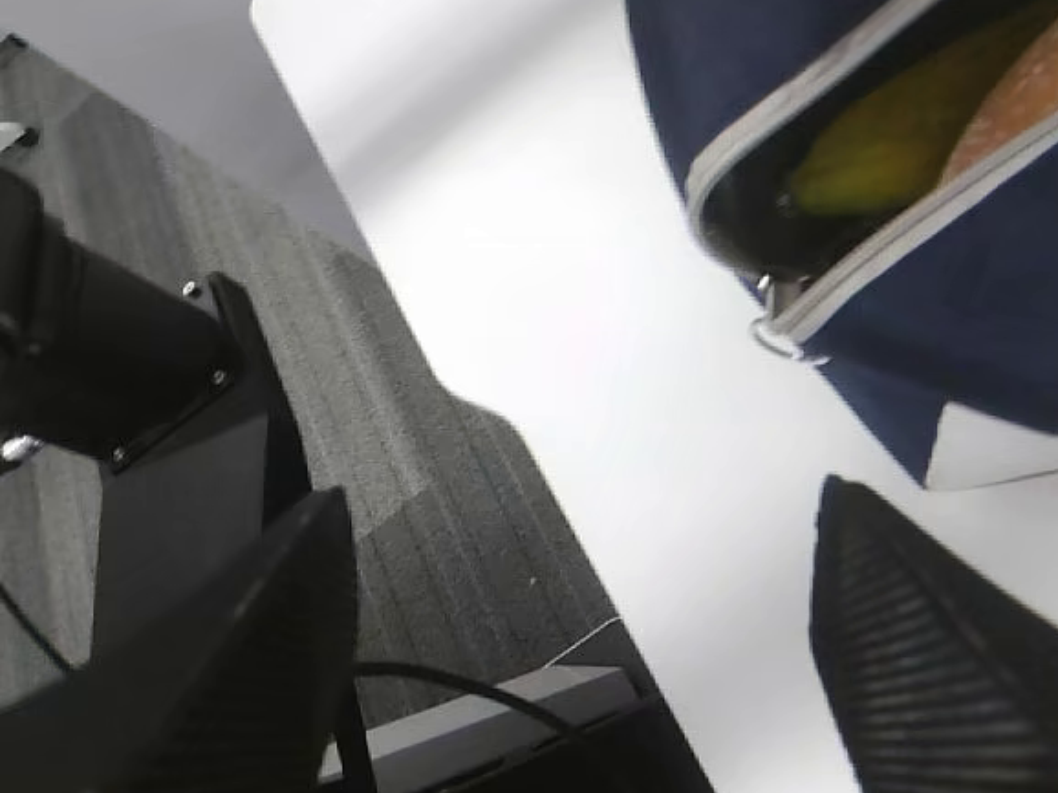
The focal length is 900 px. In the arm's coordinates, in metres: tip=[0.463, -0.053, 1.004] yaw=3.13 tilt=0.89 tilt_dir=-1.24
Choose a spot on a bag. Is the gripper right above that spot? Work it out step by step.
Bag: at (1007, 306)
Spot straight below the gripper: (827, 666)
Error right in the image ≈ 0.067 m
Error up in the image ≈ 0.062 m
Image right, in the arm's axes = (cos(yaw), sin(yaw)) = (cos(3.13), sin(3.13)) = (-1.000, 0.012)
Image up, in the arm's axes = (-sin(yaw), cos(yaw)) = (-0.012, -1.000)
Move = error right · image right + error up · image up = 0.067 · (-1.000, 0.012) + 0.062 · (-0.012, -1.000) = (-0.068, -0.061) m
Target = tip + move = (0.463, -0.053) + (-0.068, -0.061) = (0.395, -0.114) m
Length of the move = √((-0.068)² + (-0.061)²) = 0.091 m
Lined up (within 0.02 m)? 0.091 ≥ 0.02, so no
